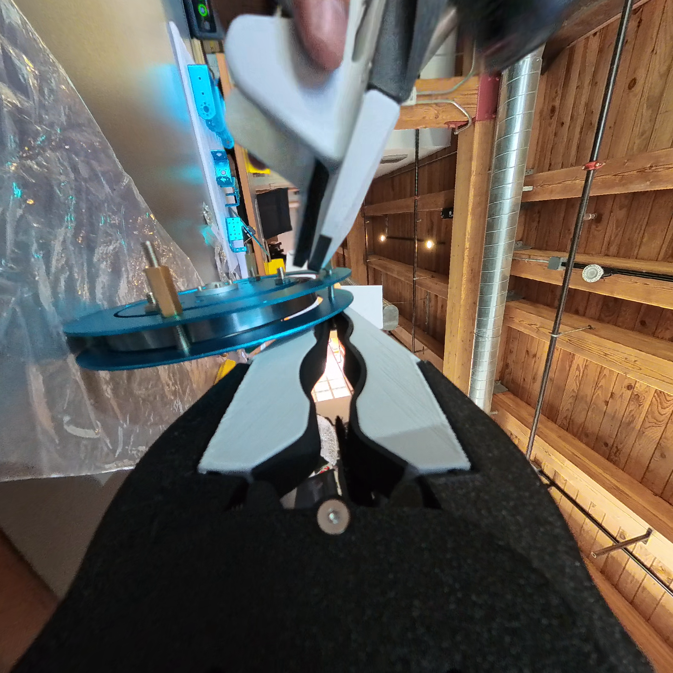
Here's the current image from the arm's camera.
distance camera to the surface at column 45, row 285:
10.5 cm
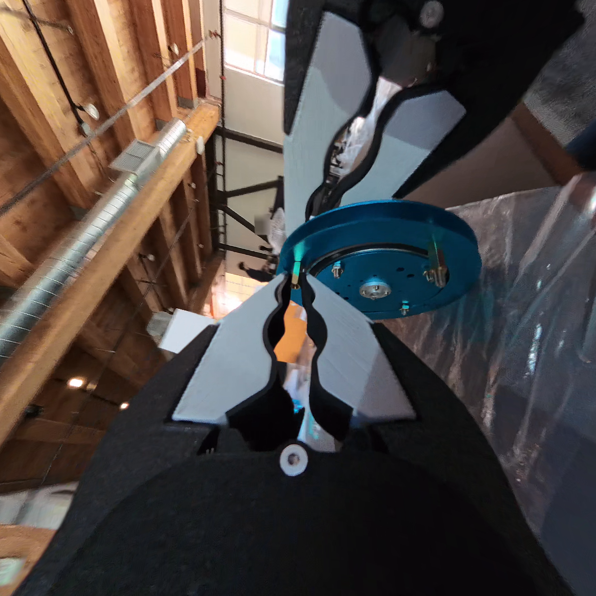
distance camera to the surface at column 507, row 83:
9.0 cm
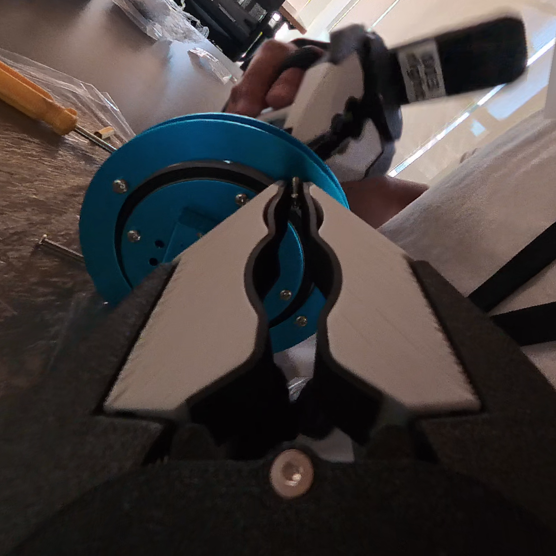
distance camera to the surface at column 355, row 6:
440.7 cm
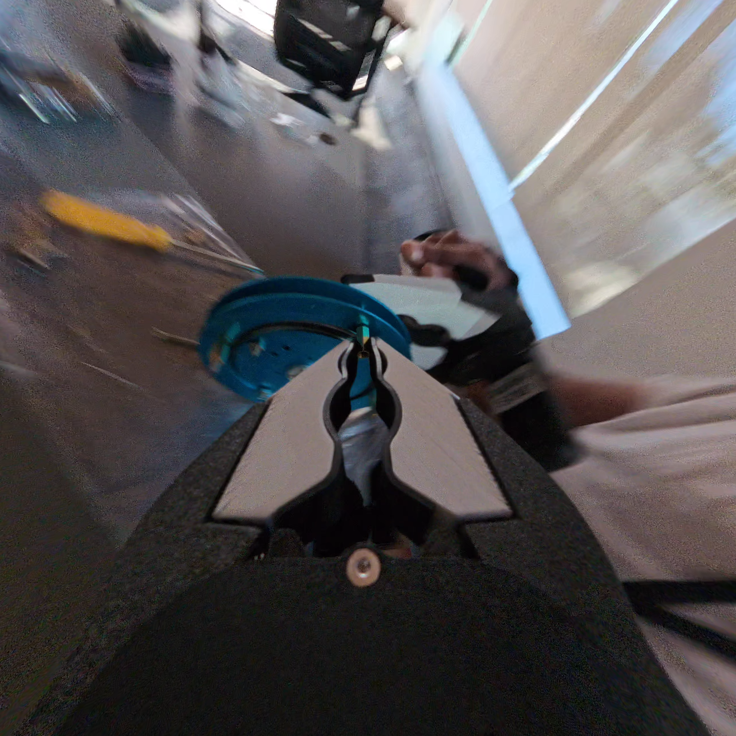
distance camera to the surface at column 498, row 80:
267.4 cm
